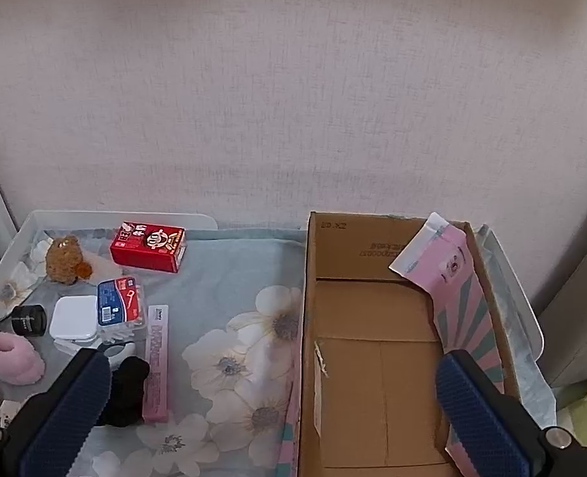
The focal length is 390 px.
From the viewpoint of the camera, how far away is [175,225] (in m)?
0.481

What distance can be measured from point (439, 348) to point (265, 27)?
37.6 cm

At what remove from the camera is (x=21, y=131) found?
37.7 centimetres

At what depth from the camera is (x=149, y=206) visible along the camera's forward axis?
0.464 metres

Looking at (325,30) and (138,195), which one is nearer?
(325,30)

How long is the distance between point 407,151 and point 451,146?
55 mm

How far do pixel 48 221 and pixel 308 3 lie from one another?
427 mm

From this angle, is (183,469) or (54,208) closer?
(183,469)

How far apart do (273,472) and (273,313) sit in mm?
177

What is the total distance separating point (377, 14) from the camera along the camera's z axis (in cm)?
31.8

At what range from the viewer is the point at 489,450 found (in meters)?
0.072

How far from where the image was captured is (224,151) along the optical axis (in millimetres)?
419

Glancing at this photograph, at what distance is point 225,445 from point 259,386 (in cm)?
7.0

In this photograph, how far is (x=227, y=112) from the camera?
1.266 feet

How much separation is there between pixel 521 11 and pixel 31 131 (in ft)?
1.859

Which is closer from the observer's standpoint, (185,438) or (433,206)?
(185,438)

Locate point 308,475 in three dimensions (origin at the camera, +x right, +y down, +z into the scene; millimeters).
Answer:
(12, 151, 216)

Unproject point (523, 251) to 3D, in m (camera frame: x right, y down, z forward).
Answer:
(0.355, 0.020, 0.525)

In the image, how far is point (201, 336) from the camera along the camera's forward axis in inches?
15.50

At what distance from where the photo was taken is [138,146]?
0.406 m

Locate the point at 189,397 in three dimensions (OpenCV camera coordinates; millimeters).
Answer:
(-98, 153, 341)
